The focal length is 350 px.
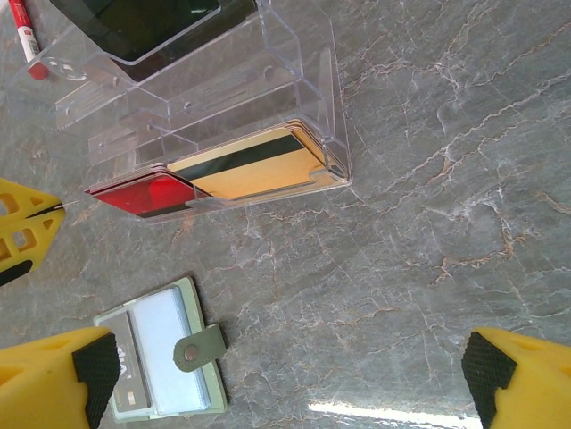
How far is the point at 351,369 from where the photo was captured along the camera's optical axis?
0.208m

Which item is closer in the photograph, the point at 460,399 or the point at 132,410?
the point at 460,399

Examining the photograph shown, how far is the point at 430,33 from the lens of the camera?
0.181 meters

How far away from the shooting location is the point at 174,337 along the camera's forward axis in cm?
27.9

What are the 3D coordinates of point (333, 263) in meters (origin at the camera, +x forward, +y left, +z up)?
(0.213, -0.027, -0.031)

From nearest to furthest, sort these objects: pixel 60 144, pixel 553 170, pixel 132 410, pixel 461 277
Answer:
pixel 553 170 < pixel 461 277 < pixel 132 410 < pixel 60 144

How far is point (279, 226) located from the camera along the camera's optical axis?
0.769 feet

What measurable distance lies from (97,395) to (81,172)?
0.345m

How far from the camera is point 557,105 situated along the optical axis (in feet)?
0.503

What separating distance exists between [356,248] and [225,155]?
92 mm

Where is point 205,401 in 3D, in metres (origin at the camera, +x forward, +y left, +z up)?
(0.265, 0.064, -0.145)

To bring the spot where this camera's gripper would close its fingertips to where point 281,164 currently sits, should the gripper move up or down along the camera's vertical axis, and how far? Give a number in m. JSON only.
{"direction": "up", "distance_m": 0.061}

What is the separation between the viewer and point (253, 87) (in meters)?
0.238

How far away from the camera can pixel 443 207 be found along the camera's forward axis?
179 mm

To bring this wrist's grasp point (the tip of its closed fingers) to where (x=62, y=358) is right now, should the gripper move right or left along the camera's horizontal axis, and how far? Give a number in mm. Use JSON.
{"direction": "left", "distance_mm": 48}

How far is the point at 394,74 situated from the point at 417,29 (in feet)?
0.081

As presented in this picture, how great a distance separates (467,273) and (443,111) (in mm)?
83

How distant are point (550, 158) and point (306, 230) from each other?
131mm

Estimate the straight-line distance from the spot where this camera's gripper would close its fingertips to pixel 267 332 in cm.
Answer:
15.6

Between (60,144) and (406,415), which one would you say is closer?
(406,415)

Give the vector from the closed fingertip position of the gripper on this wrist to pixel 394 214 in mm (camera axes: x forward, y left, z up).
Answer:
(99, -58, 34)

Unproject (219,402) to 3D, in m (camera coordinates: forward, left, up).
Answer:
(0.260, 0.053, -0.143)

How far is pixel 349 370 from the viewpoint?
0.208m

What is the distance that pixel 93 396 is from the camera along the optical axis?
8.3cm

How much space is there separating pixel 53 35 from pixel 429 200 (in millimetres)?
454

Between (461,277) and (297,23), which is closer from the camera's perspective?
(461,277)

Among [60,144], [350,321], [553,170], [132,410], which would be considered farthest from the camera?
[60,144]
